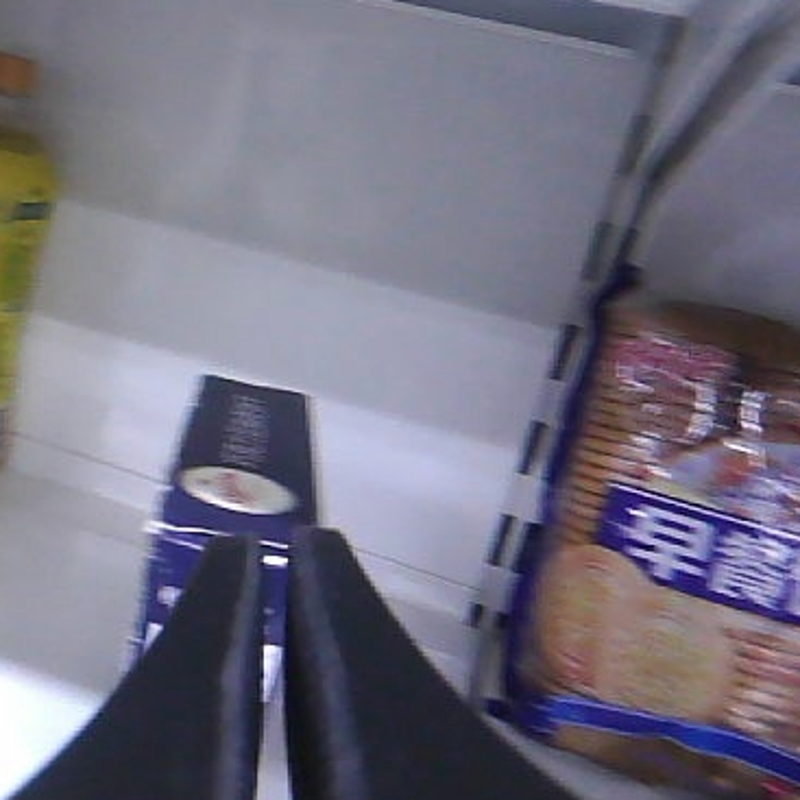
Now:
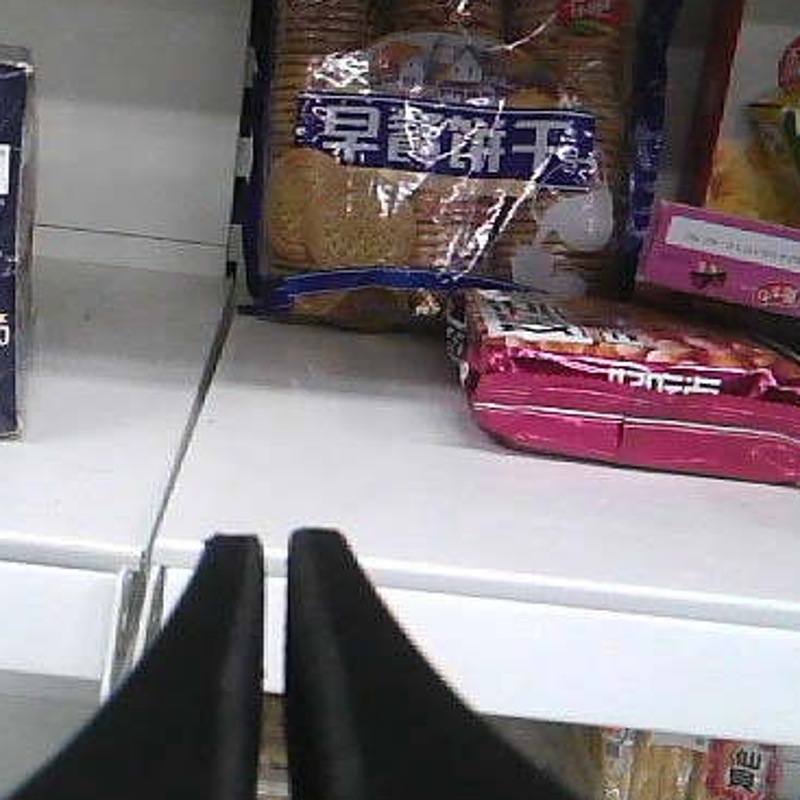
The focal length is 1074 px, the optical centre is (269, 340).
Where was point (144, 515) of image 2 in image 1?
out of view
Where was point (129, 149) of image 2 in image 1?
[389, 462]
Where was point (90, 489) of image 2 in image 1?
out of view
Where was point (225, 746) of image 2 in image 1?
on the gripper
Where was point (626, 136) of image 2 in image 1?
out of view
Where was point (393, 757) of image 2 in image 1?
on the gripper
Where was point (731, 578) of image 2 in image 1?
out of view
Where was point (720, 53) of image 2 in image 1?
out of view
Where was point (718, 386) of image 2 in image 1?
out of view
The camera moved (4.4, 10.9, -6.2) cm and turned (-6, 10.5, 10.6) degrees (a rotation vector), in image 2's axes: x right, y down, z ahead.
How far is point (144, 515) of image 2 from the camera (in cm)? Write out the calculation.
Match in image 1: out of view, so can't triangulate
Depth by eye ≈ 32.2 cm
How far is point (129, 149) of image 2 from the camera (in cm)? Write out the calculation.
Match in image 1: (389, 462)
Lens distortion: small
Without the rotation = (389, 462) rotated by (6, -10.5, -10.6) degrees = (202, 343)
Disparity in y = 343 - 149 = 194 px
Pixels from centre = 343 - 340 = 3 px
Depth = (focal length · move down - pixels from centre · move ahead) / disparity = (1074 · 10.9 - 3 · (-6.2)) / 194 = (11706.6 - (-18.6)) / 194 = 11725.2 / 194 = 60.4 cm
